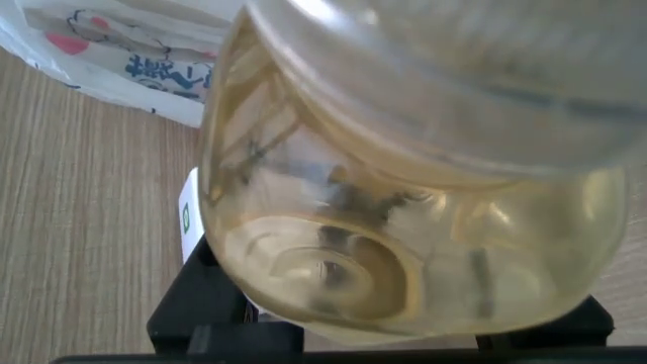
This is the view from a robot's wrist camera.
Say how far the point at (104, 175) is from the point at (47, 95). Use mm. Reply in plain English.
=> Between the point at (104, 175) and the point at (47, 95), the distance is 80 mm.
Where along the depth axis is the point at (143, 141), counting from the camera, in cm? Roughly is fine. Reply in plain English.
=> The distance from the camera to the point at (143, 141) is 26 cm.
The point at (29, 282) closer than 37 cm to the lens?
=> Yes.
